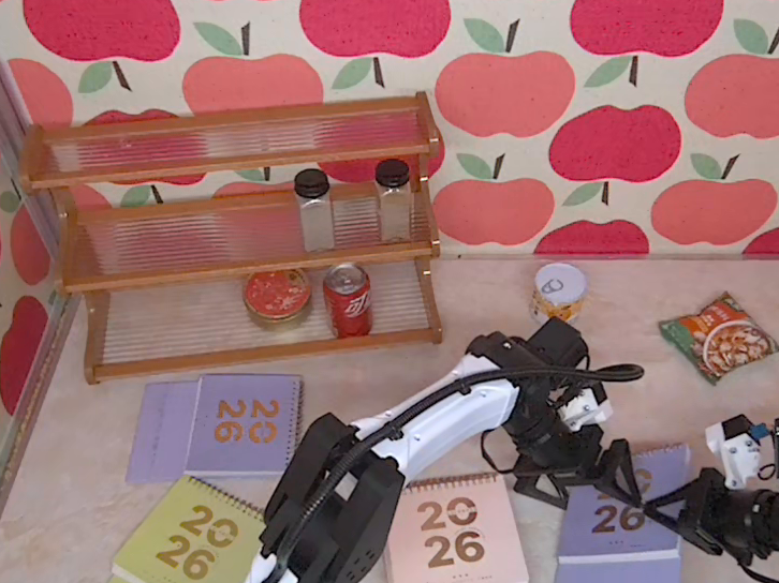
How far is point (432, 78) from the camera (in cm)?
104.3
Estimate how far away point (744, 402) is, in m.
1.06
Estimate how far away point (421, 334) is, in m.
1.11
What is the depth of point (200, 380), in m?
1.07
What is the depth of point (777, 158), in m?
1.13
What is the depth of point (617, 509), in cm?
89.4
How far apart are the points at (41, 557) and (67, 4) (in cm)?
66.2
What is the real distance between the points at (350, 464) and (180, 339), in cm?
62.5
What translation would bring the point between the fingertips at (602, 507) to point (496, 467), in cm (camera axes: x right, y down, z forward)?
-13.3, -6.0, -7.8
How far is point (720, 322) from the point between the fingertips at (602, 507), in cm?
35.2
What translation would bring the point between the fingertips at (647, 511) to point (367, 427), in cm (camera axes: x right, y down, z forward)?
-30.1, -12.1, -22.1
